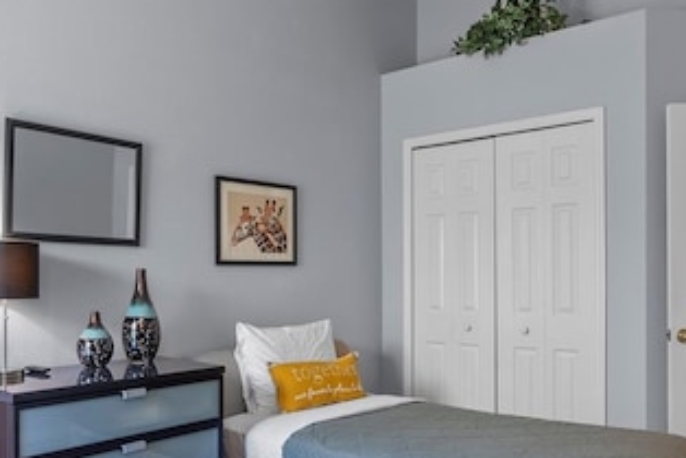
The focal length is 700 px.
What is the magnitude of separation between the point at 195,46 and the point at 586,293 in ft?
8.21

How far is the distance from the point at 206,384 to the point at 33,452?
740mm

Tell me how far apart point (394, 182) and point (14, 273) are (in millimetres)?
2489

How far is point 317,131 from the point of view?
4.42m

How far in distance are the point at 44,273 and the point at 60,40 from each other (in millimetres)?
1085

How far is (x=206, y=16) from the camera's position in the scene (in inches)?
155

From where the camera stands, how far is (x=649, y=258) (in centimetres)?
350

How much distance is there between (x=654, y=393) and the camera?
11.3ft

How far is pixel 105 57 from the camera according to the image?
3.54 m

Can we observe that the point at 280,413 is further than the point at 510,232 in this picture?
No

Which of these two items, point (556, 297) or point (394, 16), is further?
point (394, 16)

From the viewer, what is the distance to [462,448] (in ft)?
8.49

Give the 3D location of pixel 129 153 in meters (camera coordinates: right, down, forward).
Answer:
(-1.04, -0.36, 3.57)

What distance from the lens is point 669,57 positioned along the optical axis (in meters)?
3.56

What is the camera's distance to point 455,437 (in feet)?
9.01

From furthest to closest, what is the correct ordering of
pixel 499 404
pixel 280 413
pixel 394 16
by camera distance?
pixel 394 16 > pixel 499 404 > pixel 280 413

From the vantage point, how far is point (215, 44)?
3.96 metres

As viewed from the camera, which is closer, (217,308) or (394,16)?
(217,308)

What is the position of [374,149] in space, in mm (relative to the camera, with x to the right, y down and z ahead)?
(223, -525, 4711)

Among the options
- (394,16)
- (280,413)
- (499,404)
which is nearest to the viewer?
(280,413)

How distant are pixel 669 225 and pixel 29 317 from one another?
10.2 ft

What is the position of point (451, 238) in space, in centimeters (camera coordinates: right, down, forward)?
(69, 7, 437)

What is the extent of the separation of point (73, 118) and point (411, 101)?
2112mm
